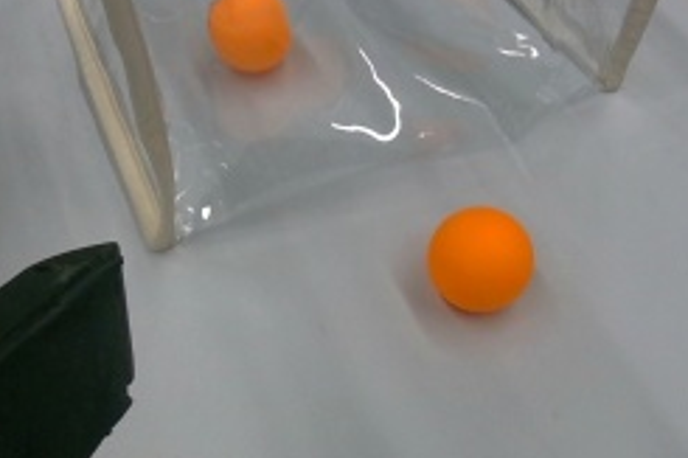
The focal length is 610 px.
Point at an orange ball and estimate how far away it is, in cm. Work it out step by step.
Position in the image: (481, 245)
Edges: (442, 222), (516, 296)
Apparent size = √((516 - 442)² + (296 - 222)²) = 105 px
Real size ≈ 3.8 cm
Distance from the camera = focal length × real size / apparent size = 610 × 3.8 / 105 = 22.1 cm
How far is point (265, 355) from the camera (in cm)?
22.6
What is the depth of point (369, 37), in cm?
32.2
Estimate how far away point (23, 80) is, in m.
0.292
